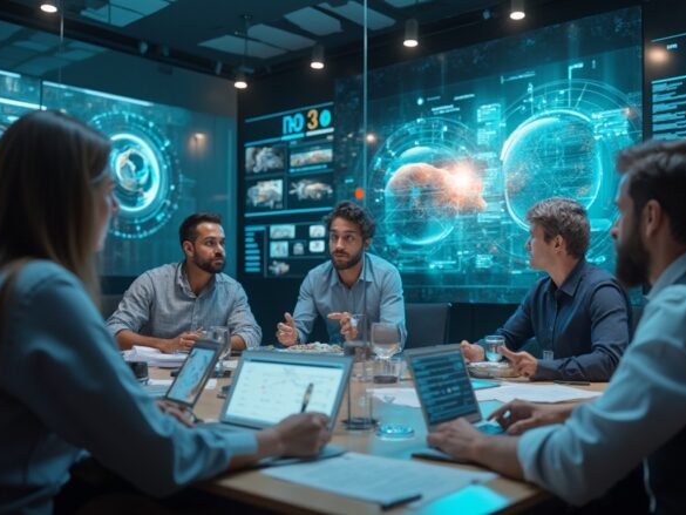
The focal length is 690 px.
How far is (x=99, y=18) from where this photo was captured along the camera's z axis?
5.18 metres

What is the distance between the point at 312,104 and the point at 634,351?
499 centimetres

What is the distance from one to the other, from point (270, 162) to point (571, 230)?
379 centimetres

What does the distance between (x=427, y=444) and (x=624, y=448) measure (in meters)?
0.46

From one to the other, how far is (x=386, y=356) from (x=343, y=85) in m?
3.83

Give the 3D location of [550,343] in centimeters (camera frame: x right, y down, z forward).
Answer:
(87, 36, 285)

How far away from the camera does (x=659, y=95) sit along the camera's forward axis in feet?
13.2

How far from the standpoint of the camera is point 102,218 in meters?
1.38

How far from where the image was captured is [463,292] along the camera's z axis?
15.9 feet

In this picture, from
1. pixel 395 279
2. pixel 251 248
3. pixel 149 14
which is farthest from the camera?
pixel 251 248

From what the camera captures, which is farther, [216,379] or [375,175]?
[375,175]

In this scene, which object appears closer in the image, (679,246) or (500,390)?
(679,246)

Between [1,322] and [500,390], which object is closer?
[1,322]

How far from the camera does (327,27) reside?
17.4 ft

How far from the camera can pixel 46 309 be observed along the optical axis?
113cm

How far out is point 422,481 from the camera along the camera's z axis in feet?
4.02

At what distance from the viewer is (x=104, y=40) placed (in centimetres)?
545

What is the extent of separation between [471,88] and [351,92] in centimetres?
113

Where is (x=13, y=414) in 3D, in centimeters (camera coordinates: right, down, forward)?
(-55, 26, 114)

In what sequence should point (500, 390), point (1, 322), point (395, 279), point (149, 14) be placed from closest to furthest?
1. point (1, 322)
2. point (500, 390)
3. point (395, 279)
4. point (149, 14)

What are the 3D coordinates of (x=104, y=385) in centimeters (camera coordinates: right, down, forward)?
(-39, 21, 113)

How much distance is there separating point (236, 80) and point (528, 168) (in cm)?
258

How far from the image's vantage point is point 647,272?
4.76ft
